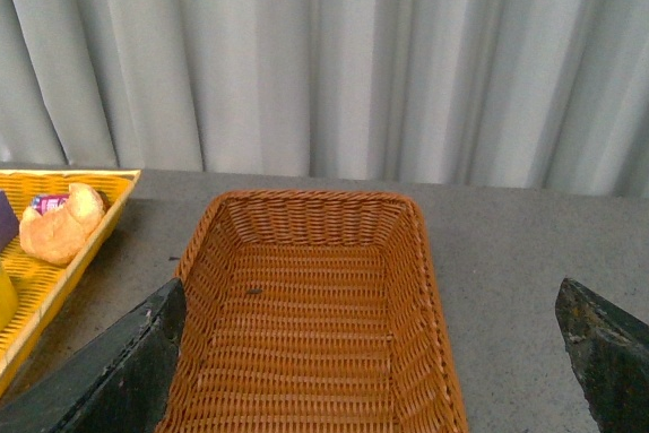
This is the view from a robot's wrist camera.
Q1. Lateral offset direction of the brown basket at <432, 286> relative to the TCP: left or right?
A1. Right.

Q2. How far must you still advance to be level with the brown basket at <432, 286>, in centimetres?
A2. 23.2 cm.

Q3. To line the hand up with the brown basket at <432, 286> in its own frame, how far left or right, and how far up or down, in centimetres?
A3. 8.8 cm to the right, 21.0 cm down.

